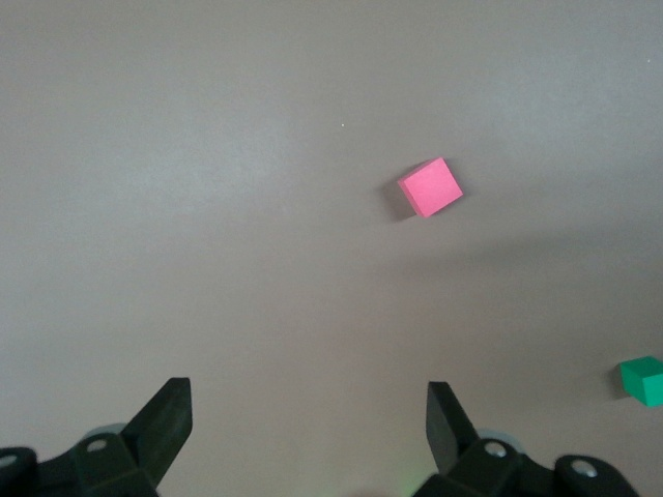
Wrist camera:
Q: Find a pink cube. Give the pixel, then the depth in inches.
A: (432, 186), 21.1 inches
